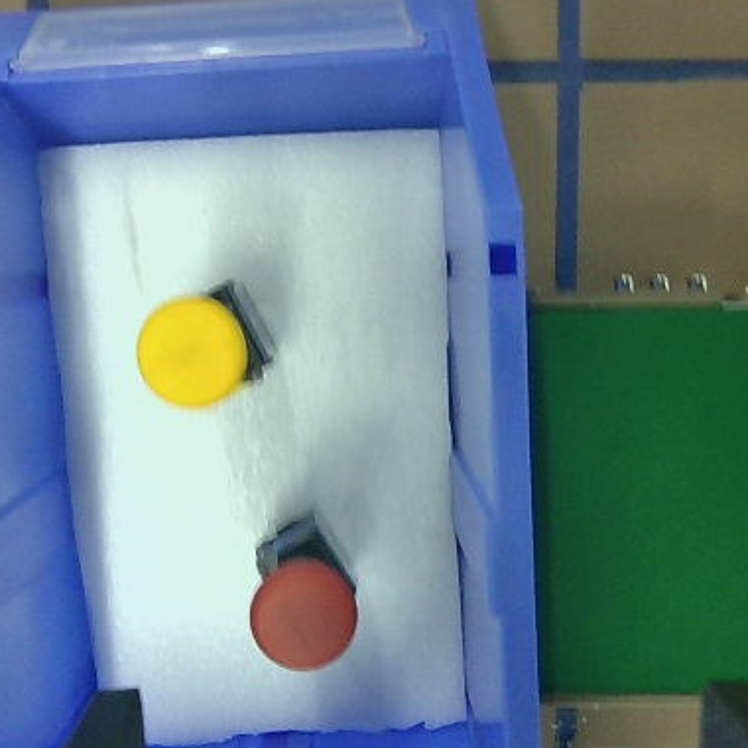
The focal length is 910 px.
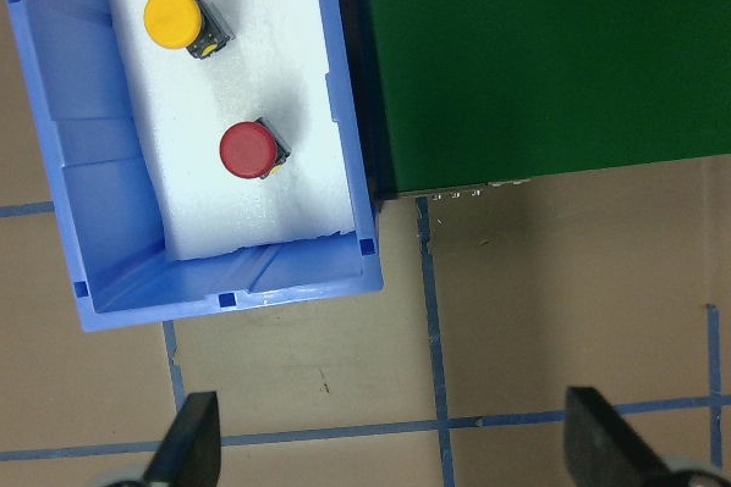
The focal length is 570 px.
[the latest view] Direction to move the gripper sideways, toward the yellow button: left.
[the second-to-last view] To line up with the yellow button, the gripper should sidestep left.
